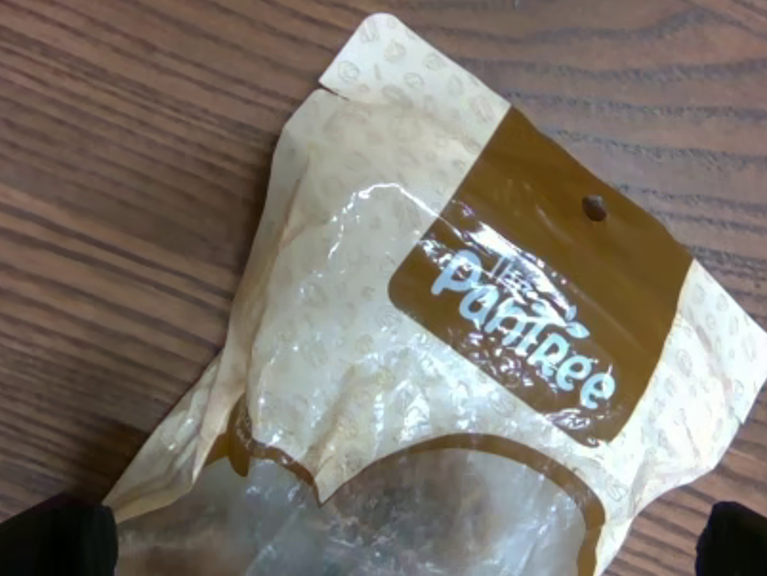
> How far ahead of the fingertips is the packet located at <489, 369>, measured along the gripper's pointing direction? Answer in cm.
6.0 centimetres
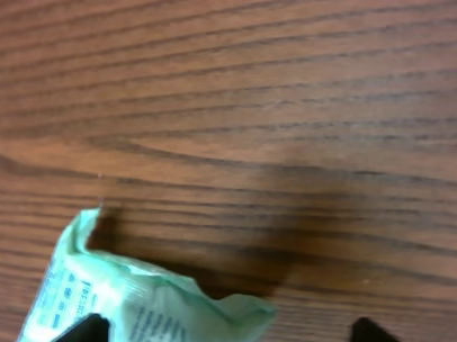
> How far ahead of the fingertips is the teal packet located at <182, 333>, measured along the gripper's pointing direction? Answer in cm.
1.0 centimetres
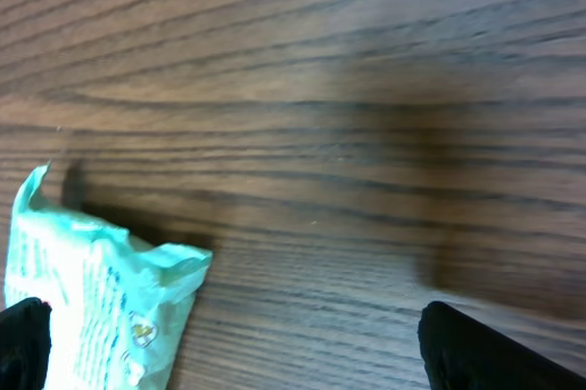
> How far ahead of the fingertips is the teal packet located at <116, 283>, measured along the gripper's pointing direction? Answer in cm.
2.1 centimetres
